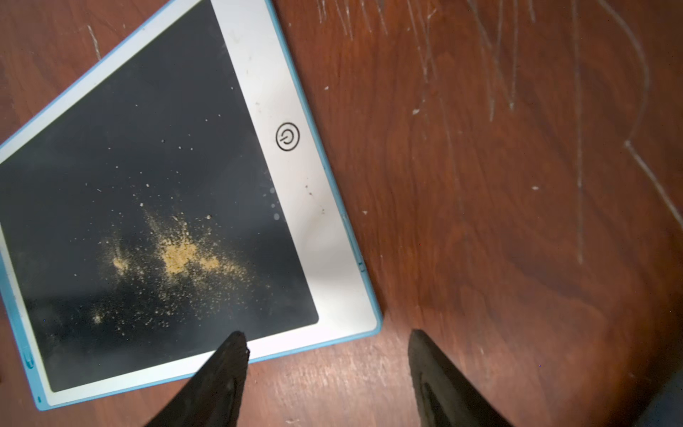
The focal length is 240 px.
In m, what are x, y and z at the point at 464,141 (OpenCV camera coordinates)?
(0.056, -0.027, 0.100)

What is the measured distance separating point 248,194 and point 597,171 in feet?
0.488

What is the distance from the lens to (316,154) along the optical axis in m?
0.117

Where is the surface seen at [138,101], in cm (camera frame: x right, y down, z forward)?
(-11.4, -6.0, 14.2)

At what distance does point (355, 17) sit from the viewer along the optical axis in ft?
0.355

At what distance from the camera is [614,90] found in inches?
3.42

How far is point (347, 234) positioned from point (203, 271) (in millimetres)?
87

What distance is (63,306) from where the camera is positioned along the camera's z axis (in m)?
0.171

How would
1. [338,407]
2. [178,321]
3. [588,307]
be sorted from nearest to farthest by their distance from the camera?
1. [588,307]
2. [338,407]
3. [178,321]

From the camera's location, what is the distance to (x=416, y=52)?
0.103 meters

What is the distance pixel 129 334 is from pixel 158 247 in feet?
0.204

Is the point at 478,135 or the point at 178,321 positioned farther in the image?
the point at 178,321

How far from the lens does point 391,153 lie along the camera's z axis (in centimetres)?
10.8

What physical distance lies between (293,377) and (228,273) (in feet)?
0.209

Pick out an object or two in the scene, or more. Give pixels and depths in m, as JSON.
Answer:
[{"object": "power button", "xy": [287, 136], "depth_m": 0.120}]

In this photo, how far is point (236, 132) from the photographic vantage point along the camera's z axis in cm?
12.7

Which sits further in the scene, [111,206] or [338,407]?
[111,206]

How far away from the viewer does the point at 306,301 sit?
0.123 metres
